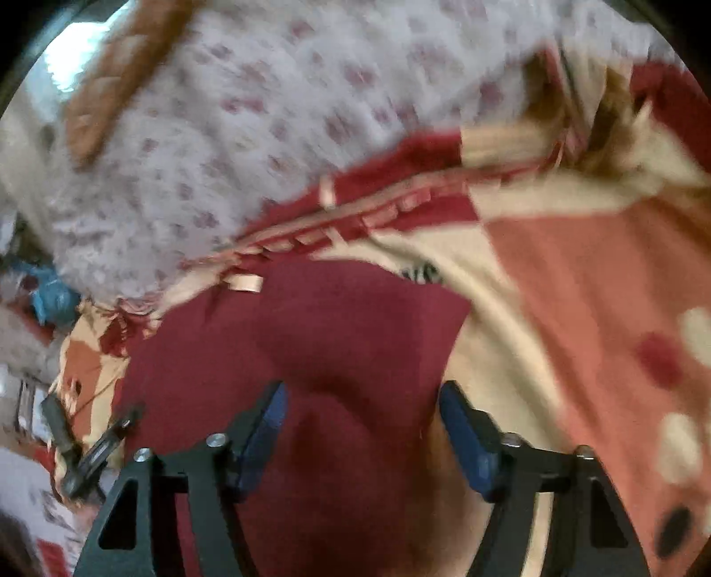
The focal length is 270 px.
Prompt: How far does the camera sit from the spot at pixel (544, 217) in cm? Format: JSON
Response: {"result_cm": 15.3}

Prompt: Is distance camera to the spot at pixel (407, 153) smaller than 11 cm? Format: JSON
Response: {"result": false}

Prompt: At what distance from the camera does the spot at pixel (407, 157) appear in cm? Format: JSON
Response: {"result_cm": 21.0}

